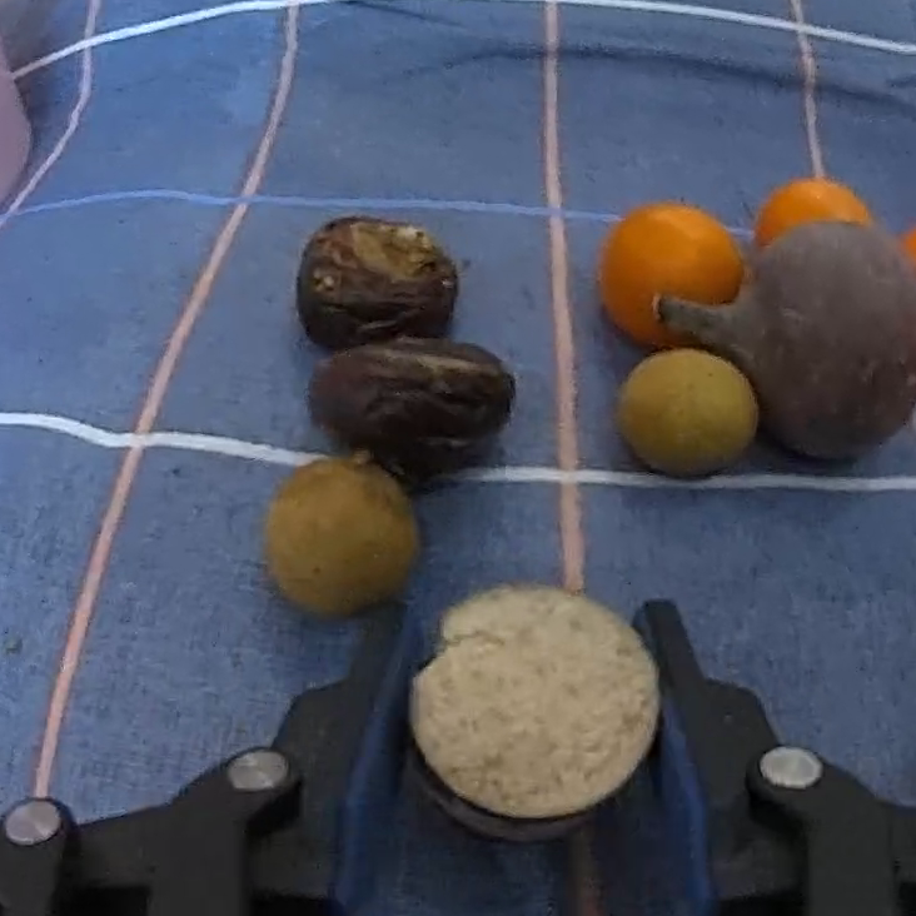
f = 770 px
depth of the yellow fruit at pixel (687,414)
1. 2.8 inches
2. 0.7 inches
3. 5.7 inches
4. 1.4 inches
3
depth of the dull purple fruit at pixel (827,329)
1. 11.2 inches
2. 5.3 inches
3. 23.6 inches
2
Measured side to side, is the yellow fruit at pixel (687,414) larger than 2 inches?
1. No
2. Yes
1
